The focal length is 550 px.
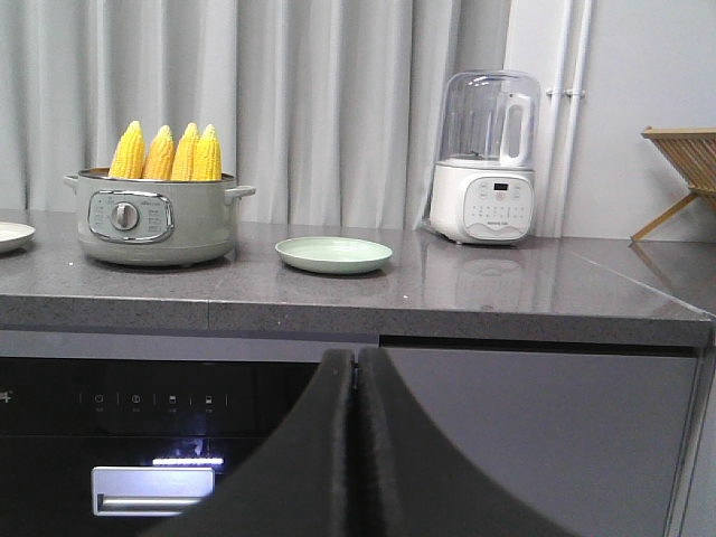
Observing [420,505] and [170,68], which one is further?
[170,68]

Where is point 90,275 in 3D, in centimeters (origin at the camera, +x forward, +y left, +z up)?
(79.3, 38.1, -3.5)

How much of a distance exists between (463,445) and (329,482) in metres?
0.726

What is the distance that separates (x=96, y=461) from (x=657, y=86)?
139.3cm

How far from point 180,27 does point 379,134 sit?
1.640 ft

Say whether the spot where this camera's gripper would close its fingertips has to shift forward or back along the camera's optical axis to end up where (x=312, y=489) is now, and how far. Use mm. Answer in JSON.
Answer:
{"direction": "back", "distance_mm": 53}

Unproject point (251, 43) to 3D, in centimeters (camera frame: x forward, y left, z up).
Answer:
(125.0, 24.1, 46.7)

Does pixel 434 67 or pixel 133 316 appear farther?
pixel 434 67

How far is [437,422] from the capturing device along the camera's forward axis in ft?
2.412

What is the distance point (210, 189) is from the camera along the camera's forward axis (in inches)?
33.14

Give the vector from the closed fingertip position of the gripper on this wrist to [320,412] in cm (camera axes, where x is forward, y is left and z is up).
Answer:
(-3.9, 0.6, 0.6)

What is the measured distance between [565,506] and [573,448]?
0.314ft

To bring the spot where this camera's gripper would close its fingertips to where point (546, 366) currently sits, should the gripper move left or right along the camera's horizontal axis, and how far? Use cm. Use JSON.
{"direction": "right", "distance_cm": 24.7}

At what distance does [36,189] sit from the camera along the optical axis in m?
1.297

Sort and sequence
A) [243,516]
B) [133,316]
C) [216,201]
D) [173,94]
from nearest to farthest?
[243,516] → [133,316] → [216,201] → [173,94]

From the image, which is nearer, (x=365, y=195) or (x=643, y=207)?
(x=365, y=195)

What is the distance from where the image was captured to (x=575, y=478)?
815mm

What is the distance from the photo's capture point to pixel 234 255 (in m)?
0.939

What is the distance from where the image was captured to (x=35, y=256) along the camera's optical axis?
2.884 ft

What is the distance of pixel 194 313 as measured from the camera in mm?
690

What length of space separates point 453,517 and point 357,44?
130.4 cm

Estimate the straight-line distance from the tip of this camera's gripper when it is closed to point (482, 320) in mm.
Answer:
611

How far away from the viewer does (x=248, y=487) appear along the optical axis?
6.9cm

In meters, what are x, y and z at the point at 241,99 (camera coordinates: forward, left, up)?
(1.263, 0.266, 0.345)

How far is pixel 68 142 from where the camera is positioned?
1269mm

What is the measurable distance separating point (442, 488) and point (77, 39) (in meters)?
1.422

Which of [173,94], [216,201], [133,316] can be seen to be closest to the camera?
[133,316]
